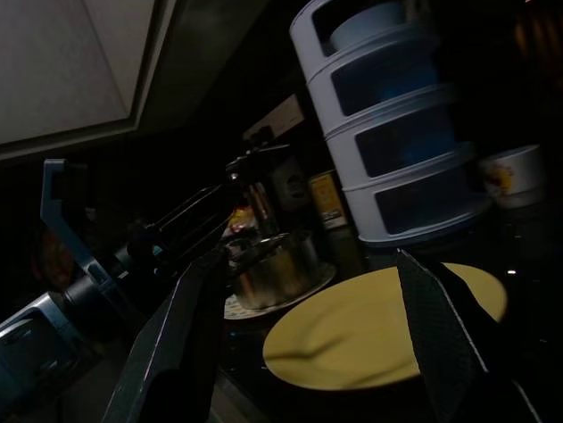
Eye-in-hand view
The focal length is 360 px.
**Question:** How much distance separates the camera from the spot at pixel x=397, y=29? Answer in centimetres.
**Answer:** About 54.2 centimetres

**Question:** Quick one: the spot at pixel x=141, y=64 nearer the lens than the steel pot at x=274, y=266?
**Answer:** No

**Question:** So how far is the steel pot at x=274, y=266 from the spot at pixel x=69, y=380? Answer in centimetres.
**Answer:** About 31.6 centimetres

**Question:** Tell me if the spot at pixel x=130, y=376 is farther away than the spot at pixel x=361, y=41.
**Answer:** No

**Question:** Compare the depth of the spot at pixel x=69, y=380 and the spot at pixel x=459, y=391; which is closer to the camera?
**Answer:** The spot at pixel x=459, y=391

